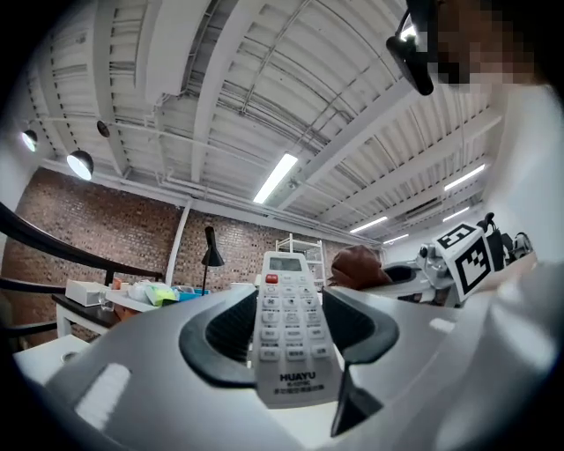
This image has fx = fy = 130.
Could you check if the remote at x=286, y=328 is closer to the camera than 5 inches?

yes

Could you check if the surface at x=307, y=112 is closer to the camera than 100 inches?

yes

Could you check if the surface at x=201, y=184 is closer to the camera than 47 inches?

no

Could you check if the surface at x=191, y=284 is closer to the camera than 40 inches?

no

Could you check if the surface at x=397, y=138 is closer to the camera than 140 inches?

yes

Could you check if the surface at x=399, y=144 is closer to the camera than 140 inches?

yes

